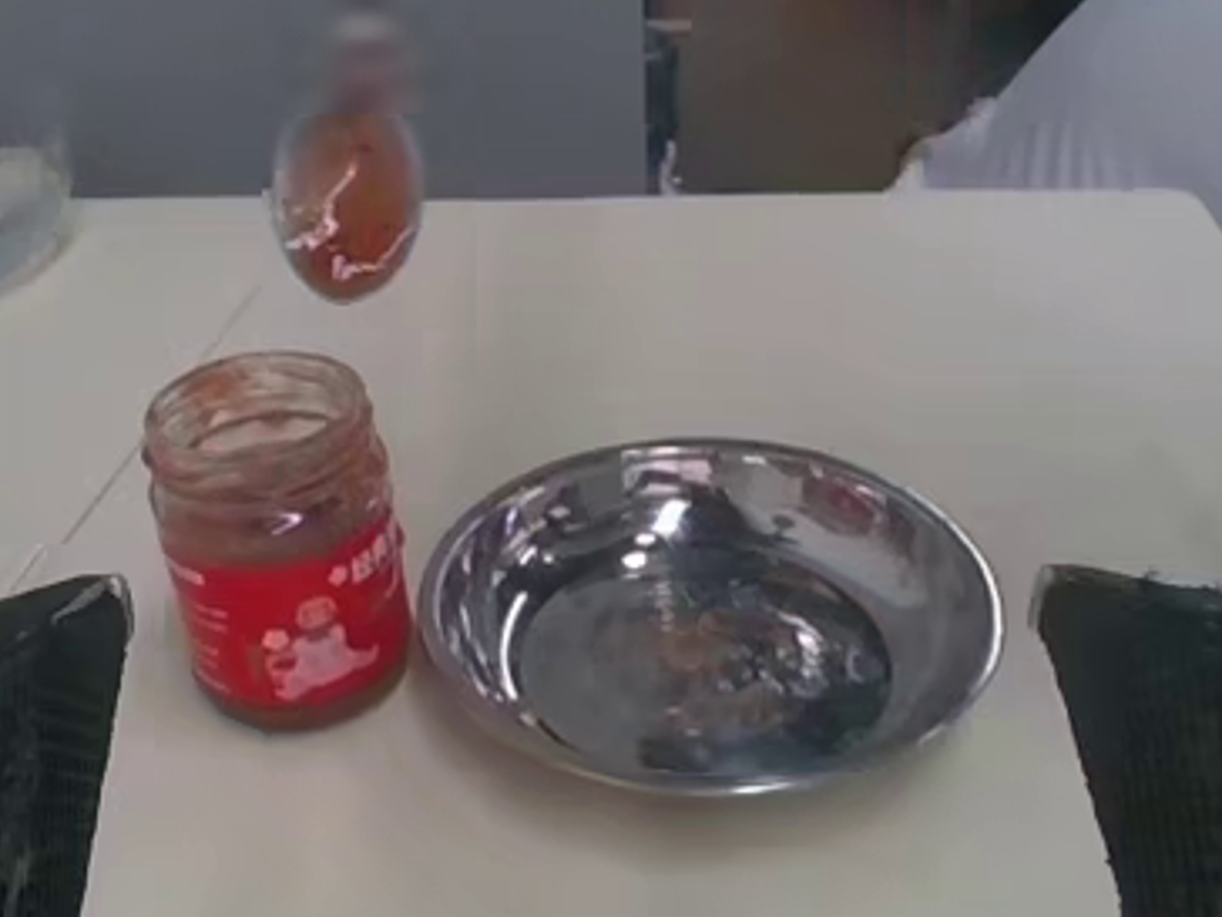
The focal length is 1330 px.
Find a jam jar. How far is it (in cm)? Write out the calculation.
Pixel: (270, 498)
Endpoints: (245, 358), (318, 724)
Size in pixels = sqrt((318 - 245)^2 + (724 - 358)^2) = 373 px
Physical size: about 9.1 cm
Distance = focal length * physical size / size in pixels = 1330 * 9.1 / 373 = 32.4 cm
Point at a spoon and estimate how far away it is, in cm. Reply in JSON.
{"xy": [347, 203], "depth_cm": 23.6}
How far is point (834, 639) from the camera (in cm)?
33.0
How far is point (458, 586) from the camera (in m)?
0.34
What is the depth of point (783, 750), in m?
0.30
